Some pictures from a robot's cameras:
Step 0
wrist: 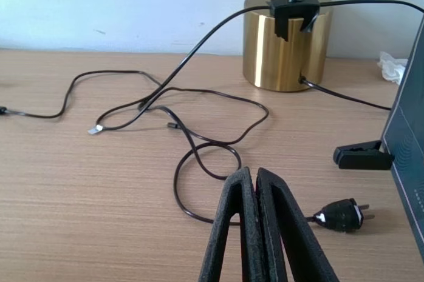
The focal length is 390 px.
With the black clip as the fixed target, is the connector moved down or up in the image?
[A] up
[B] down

A

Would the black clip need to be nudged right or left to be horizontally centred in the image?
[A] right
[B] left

B

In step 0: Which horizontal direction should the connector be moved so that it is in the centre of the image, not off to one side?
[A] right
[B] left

B

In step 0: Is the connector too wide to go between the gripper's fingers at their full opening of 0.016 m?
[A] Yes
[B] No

A

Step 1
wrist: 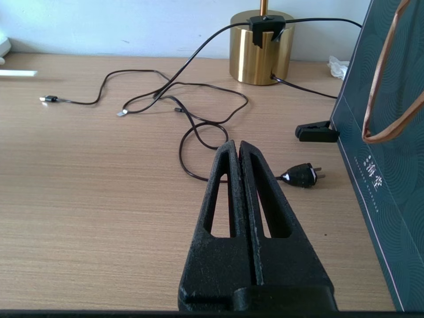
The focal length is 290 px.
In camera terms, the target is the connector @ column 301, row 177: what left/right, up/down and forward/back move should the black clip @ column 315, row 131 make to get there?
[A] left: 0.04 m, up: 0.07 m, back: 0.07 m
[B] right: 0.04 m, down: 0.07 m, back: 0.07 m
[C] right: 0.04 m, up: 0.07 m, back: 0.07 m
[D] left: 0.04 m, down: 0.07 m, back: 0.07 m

D

